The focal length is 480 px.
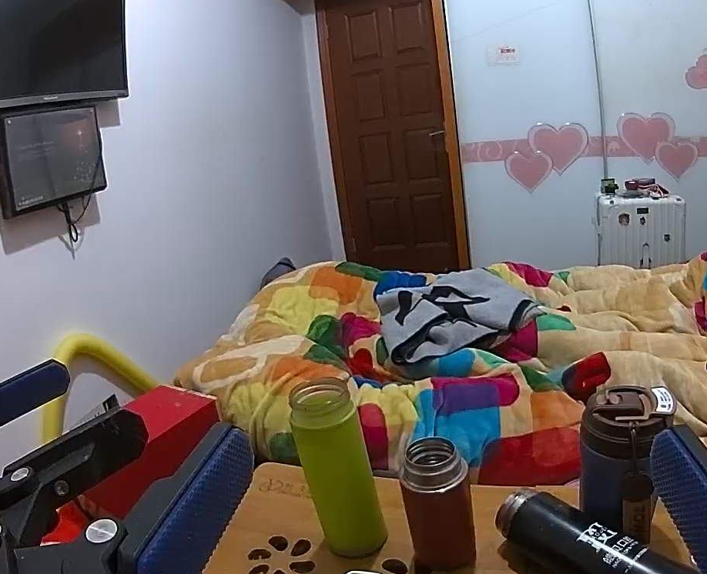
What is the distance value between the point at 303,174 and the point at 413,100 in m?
0.810

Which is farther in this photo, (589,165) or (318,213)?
(318,213)

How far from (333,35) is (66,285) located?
2298 millimetres

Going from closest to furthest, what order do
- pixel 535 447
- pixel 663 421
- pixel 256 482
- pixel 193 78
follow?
1. pixel 663 421
2. pixel 256 482
3. pixel 535 447
4. pixel 193 78

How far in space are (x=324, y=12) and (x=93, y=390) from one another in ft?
8.502

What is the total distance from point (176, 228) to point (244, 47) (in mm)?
1093

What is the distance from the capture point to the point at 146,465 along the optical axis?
656 mm

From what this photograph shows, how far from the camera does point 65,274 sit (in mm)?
1341

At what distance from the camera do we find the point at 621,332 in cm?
83.4

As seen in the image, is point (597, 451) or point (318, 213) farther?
point (318, 213)

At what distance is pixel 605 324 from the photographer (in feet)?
3.013

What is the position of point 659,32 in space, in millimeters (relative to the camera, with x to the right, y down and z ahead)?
(1346, -1215, 1638)

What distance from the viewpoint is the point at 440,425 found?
69.6 cm

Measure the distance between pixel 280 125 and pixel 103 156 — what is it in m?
1.330

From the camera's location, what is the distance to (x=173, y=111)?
5.940 feet

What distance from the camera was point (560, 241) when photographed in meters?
2.161

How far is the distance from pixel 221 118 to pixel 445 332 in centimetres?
171.3

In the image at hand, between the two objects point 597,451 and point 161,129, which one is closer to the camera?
point 597,451

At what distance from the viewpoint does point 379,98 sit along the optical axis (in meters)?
2.824

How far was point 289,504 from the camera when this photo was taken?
0.521m

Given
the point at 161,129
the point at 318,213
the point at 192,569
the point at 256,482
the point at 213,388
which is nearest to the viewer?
the point at 192,569

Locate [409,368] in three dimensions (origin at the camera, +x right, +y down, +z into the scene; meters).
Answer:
(0.109, 0.163, 0.937)

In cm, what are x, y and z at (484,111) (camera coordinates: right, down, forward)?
(59.7, -84.8, 211.0)
